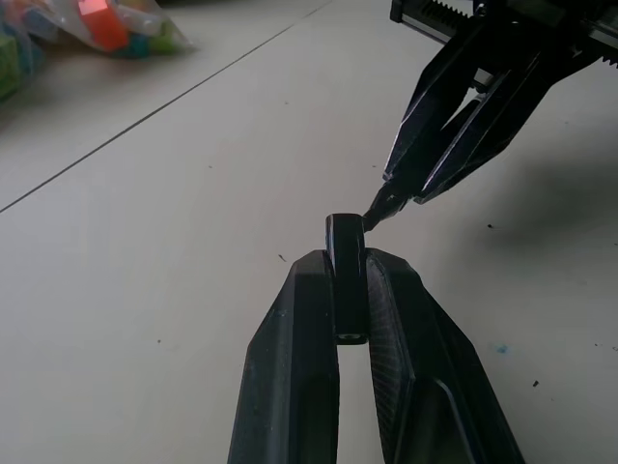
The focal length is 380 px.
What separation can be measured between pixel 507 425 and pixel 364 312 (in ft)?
0.12

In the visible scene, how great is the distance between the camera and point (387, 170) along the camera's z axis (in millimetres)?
117

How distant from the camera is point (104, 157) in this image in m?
0.19

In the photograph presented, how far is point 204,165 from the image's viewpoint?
0.597ft

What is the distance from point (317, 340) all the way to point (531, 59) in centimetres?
11.9

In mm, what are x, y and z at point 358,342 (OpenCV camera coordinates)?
(12, 26, 91)

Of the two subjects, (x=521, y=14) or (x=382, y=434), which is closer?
(x=382, y=434)

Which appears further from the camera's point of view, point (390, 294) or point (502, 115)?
point (502, 115)

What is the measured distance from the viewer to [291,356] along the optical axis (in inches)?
2.41

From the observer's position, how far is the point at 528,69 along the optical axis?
121 millimetres

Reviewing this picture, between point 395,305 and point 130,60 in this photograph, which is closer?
point 395,305

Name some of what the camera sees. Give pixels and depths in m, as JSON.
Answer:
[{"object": "cap", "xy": [346, 275], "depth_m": 0.092}]

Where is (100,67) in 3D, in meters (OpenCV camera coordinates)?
(-0.142, -0.114, 0.258)

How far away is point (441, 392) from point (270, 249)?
0.09 metres

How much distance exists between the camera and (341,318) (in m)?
0.09

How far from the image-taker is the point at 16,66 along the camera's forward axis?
0.22 metres

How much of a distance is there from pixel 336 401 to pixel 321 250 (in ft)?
0.15

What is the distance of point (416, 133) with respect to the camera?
0.12 meters
